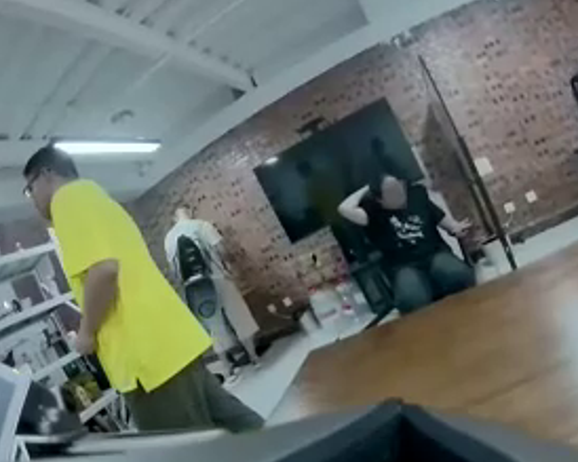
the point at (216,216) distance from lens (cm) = 403
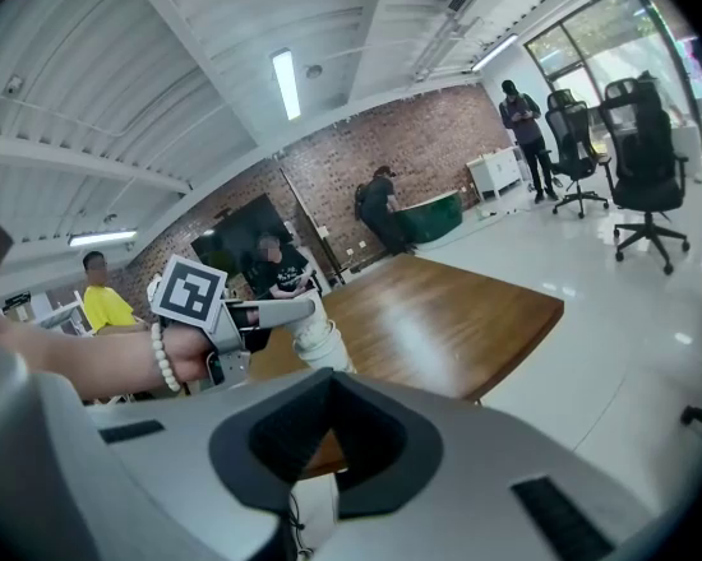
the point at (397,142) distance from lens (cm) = 299
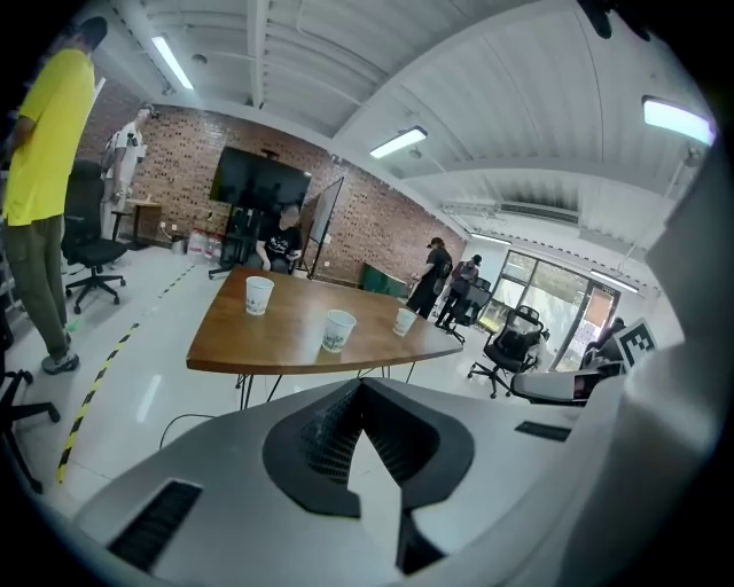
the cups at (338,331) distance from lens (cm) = 41
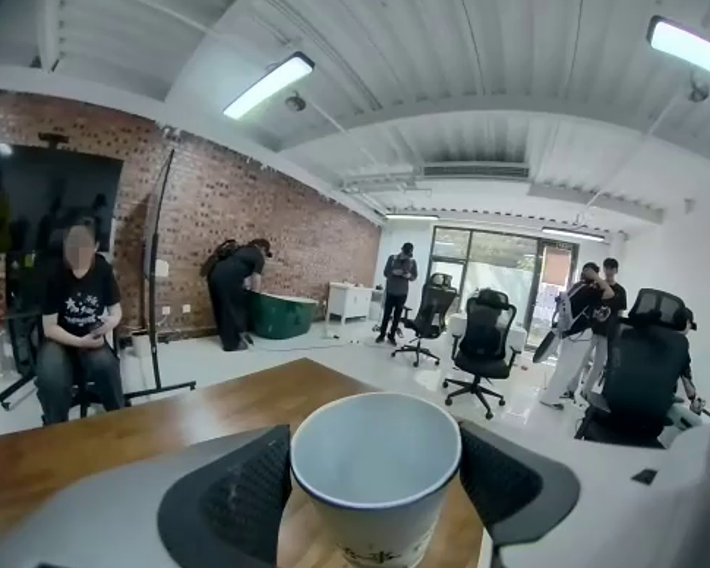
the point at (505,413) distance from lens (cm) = 165
